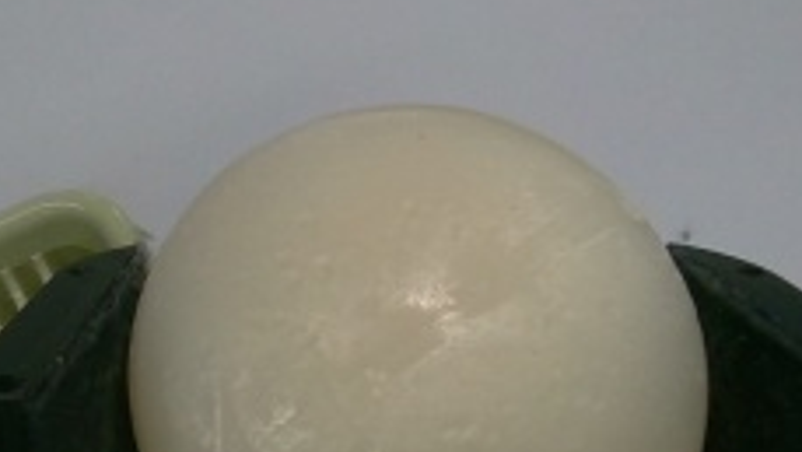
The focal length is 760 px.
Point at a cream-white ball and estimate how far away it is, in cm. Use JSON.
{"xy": [418, 348], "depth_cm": 7.2}
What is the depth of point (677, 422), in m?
0.076
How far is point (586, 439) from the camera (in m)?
0.071
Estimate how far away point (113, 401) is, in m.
0.081
